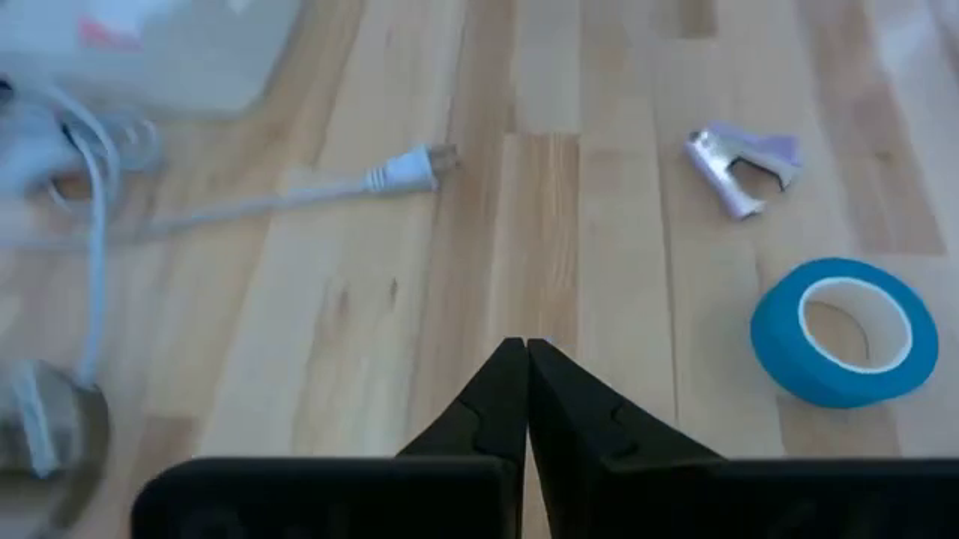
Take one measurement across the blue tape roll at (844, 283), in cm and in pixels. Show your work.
True span: about 6.3 cm
Edges: (844, 259), (844, 406)
Apparent span = 406 - 259 = 147 px
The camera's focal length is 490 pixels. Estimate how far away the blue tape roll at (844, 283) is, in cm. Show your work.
Depth = focal length * true span / apparent span = 490 * 6.3 / 147 = 21.0 cm
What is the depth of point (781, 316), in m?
0.205
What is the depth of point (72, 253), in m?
0.281
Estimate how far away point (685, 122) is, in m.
0.281
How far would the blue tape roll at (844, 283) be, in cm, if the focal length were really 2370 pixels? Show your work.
Depth = focal length * true span / apparent span = 2370 * 6.3 / 147 = 101.6 cm
